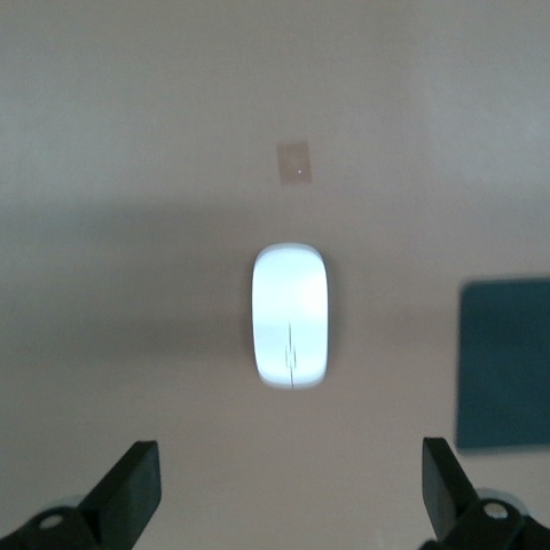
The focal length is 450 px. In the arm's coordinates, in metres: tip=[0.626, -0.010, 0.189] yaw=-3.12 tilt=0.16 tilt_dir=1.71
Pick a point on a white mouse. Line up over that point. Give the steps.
White mouse: at (290, 277)
Where the gripper would land: (302, 301)
Gap right in the picture ≈ -0.009 m
Gap up in the picture ≈ 0.018 m
Picture right, in the arm's axes = (cos(yaw), sin(yaw)) = (cos(-3.12), sin(-3.12)) = (-1.000, -0.022)
Picture up, in the arm's axes = (-sin(yaw), cos(yaw)) = (0.022, -1.000)
Move = gap right × picture right + gap up × picture up = -0.009 × (-1.000, -0.022) + 0.018 × (0.022, -1.000) = (0.009, -0.018) m
New position = tip + move = (0.626, -0.010) + (0.009, -0.018) = (0.635, -0.028) m
Distance to move = √(0.009² + (-0.018)²) = 0.02012 m
Lined up before the move (within 0.02 m)? 0.02012 ≥ 0.02, so no
